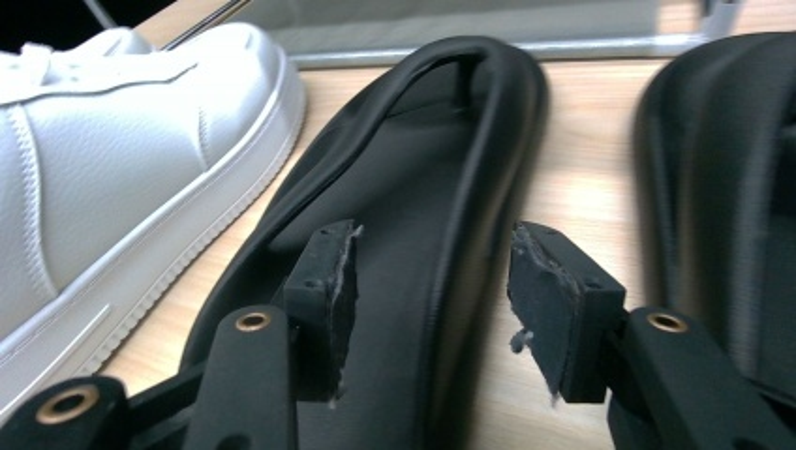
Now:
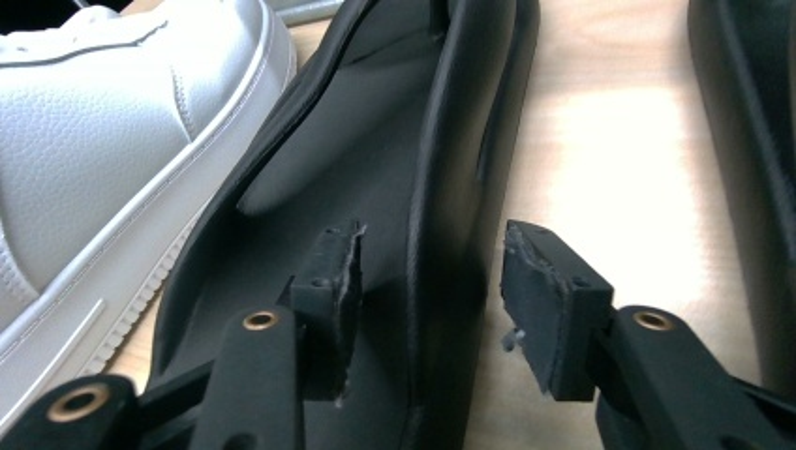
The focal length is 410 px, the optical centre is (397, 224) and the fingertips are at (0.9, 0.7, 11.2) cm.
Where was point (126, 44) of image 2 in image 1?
[162, 81]
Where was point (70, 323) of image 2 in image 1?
[78, 324]
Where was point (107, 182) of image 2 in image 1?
[130, 201]
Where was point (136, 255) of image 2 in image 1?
[143, 268]
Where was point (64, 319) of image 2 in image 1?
[74, 320]
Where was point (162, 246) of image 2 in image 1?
[167, 261]
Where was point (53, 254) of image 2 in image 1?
[75, 260]
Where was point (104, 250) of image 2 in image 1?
[118, 260]
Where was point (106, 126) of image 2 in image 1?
[137, 152]
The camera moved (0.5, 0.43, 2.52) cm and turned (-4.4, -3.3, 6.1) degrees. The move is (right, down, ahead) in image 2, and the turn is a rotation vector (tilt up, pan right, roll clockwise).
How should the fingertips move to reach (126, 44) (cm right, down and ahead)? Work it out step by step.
Match in image 1: (162, 81)
Lens distortion: small
Without the rotation = (162, 81) rotated by (4.4, 3.3, -6.1) degrees = (171, 75)
Parallax in x = 171 - 126 = 45 px
Pixels from centre = 171 - 397 = -226 px
Depth = (focal length × move right - pixels from centre × move ahead) / parallax = (410 × 0.5 - (-226) × 2.52) / 45 = (205 - (-569.52)) / 45 = 774.52 / 45 = 17.2 cm
Right of the camera ≈ -11.5 cm
Down from the camera ≈ -7.7 cm
From the fingertips = (right, down, depth) - fingertips = (-11.5, -7.7, 17.2) - (0.9, 0.7, 11.2) = (-12.4, -8.4, 6.0) cm
Would closing now pinch that exact spot? no
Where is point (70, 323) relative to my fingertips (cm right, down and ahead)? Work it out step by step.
Match in image 1: (78, 324)
Lens distortion: small
Without the rotation = (78, 324) rotated by (4.4, 3.3, -6.1) degrees = (129, 318)
Parallax in x = 129 - 70 = 59 px
Pixels from centre = 129 - 397 = -268 px
Depth = (focal length × move right - pixels from centre × move ahead) / parallax = (410 × 0.5 - (-268) × 2.52) / 59 = (205 - (-675.36)) / 59 = 880.36 / 59 = 14.9 cm
Right of the camera = (x - centre x) × depth / focal length = (70 - 397) × 14.9 / 410 = -11.9 cm
Down from the camera = (y - centre y) × depth / focal length = (323 - 224) × 14.9 / 410 = 3.6 cm
From the fingertips = (right, down, depth) - fingertips = (-11.9, 3.6, 14.9) - (0.9, 0.7, 11.2) = (-12.8, 2.9, 3.7) cm
Would closing now pinch that exact spot? no
